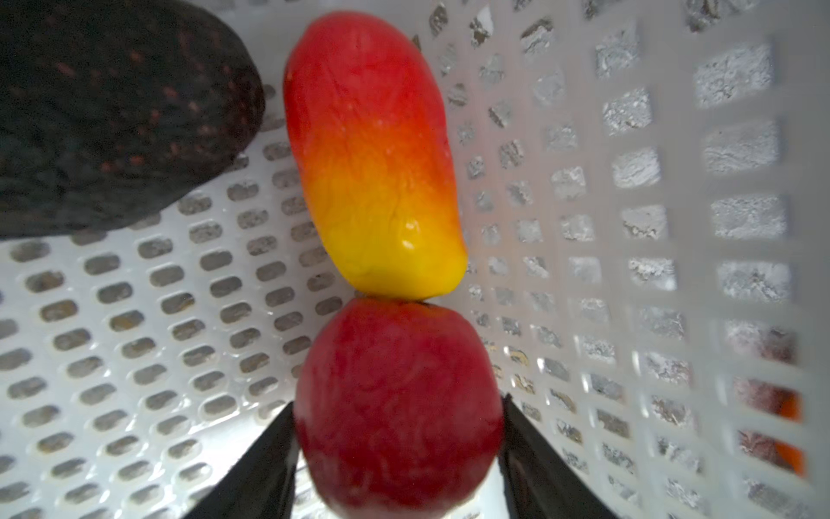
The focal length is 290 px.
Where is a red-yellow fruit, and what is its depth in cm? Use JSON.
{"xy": [364, 107], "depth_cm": 6.9}
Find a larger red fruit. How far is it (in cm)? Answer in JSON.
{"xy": [399, 417], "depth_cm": 6.5}
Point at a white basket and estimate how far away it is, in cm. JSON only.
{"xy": [641, 150], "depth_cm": 5.6}
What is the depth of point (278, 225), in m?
0.108
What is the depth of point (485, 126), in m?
0.085
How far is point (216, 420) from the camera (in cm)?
10.8
